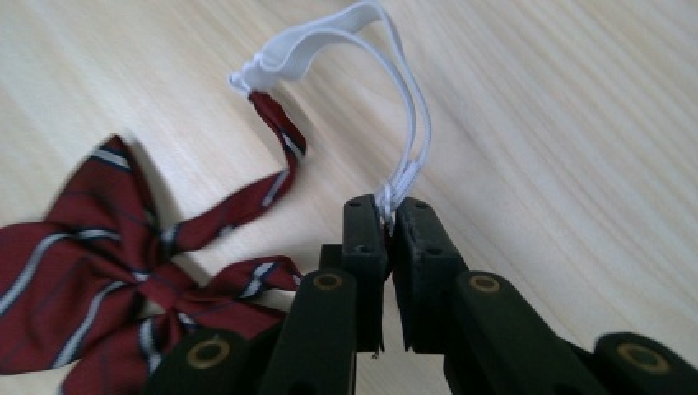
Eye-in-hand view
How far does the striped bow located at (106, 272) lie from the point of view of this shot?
14.7 cm.

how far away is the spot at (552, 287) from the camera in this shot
15.1 cm.

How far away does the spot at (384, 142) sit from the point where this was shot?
15.6 cm.

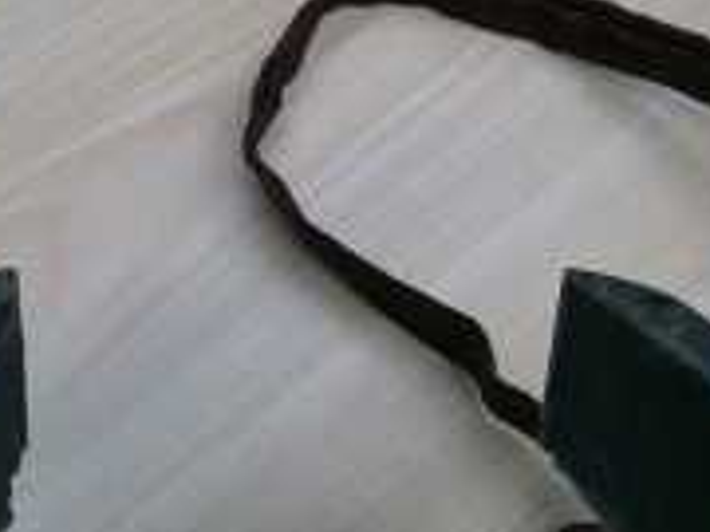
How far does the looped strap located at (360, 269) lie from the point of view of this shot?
16.9 cm.

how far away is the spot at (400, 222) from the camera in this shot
18.3 cm.

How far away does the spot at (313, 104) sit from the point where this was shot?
19.8 cm.

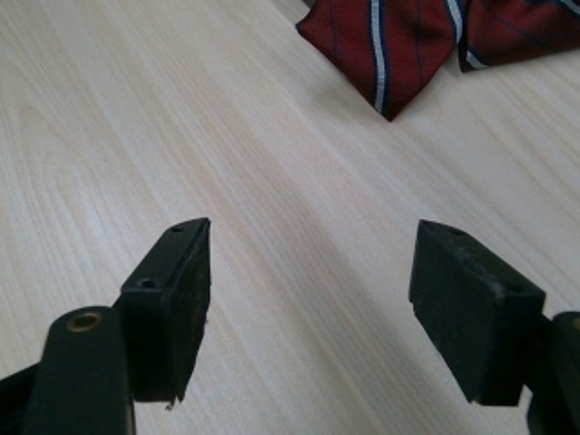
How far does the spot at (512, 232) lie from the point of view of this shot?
16.9 cm.

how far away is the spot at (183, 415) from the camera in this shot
15.8 cm.

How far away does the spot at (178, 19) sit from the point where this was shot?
21.9 cm.

